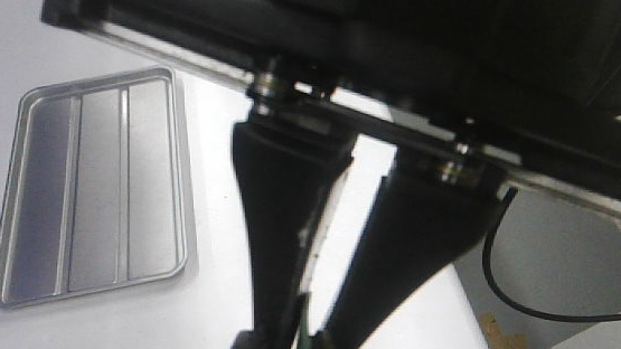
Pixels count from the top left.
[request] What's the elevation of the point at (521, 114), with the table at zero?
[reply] around 25.3cm
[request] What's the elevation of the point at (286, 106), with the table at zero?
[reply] around 25.1cm
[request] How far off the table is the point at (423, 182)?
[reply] around 23.2cm
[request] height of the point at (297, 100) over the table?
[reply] around 25.2cm
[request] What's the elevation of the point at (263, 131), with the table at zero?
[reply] around 24.7cm
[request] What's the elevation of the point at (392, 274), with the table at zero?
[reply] around 20.9cm
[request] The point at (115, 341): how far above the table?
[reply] around 0.0cm
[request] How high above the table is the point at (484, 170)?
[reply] around 23.7cm
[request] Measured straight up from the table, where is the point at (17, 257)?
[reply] around 0.0cm
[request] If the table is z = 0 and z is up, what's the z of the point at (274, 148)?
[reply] around 24.5cm
